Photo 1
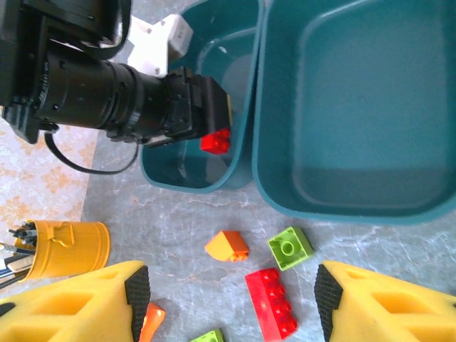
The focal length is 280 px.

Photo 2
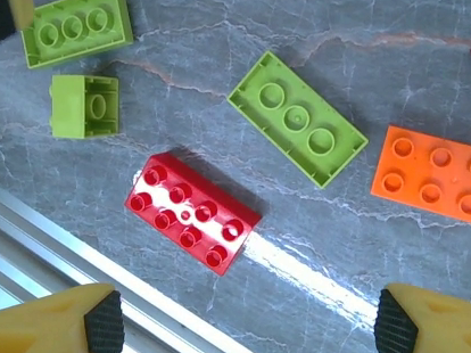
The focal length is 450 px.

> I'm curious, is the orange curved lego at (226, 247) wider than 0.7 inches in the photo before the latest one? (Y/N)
Y
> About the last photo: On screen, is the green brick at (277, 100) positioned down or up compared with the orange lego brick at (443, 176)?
up
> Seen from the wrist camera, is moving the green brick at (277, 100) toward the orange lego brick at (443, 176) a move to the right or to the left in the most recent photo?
right
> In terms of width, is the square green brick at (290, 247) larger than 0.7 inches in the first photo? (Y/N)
Y
